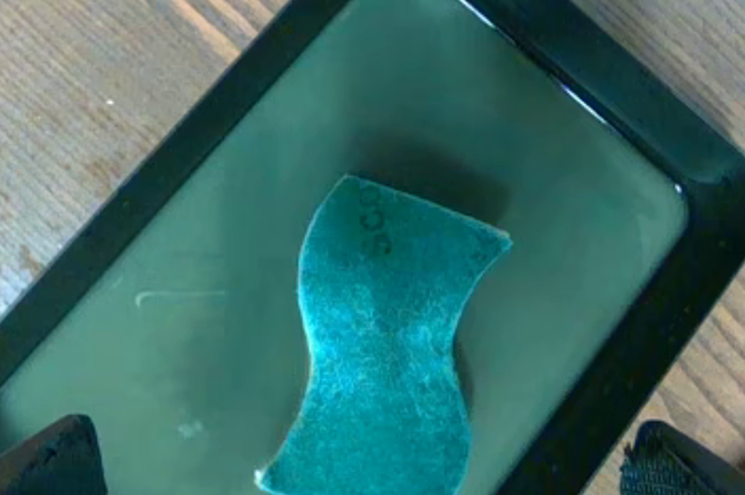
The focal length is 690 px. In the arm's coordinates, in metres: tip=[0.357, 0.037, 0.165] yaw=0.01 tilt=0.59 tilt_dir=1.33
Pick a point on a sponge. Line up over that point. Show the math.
Sponge: at (382, 362)
Where the gripper would land: (287, 351)
Offset right in the image ~ 0.031 m
Offset up in the image ~ -0.002 m
Image right, in the arm's axes = (cos(yaw), sin(yaw)) = (cos(0.01), sin(0.01)) = (1.000, 0.010)
Image up, in the arm's axes = (-sin(yaw), cos(yaw)) = (-0.010, 1.000)
Move = offset right * image right + offset up * image up = 0.031 * (1.000, 0.010) + (-0.002) * (-0.010, 1.000) = (0.031, -0.002) m
Target = tip + move = (0.357, 0.037) + (0.031, -0.002) = (0.388, 0.035) m
Distance to move = sqrt(0.031**2 + (-0.002)**2) = 0.031 m
Lined up before moving (within 0.02 m)? 0.031 >= 0.02, so no
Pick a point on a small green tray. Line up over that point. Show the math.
Small green tray: at (714, 197)
Where the gripper would land: (287, 351)
Offset right in the image ~ 0.171 m
Offset up in the image ~ 0.062 m
Image right, in the arm's axes = (cos(yaw), sin(yaw)) = (cos(0.01), sin(0.01)) = (1.000, 0.010)
Image up, in the arm's axes = (-sin(yaw), cos(yaw)) = (-0.010, 1.000)
Move = offset right * image right + offset up * image up = 0.171 * (1.000, 0.010) + 0.062 * (-0.010, 1.000) = (0.170, 0.064) m
Target = tip + move = (0.357, 0.037) + (0.170, 0.064) = (0.527, 0.101) m
Distance to move = sqrt(0.170**2 + 0.064**2) = 0.182 m
Lined up before moving (within 0.02 m)? 0.182 >= 0.02, so no
